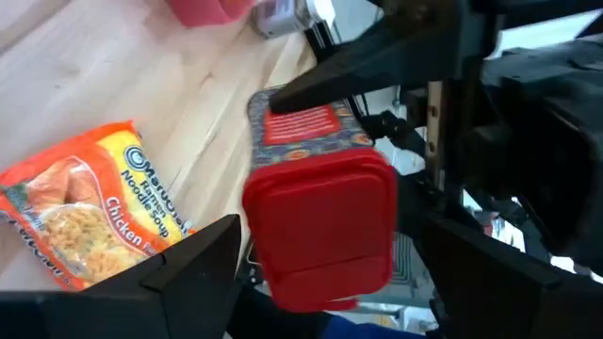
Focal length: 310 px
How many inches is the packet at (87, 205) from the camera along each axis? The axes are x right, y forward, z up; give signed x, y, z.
(-6.4, 8.8, -1.0)

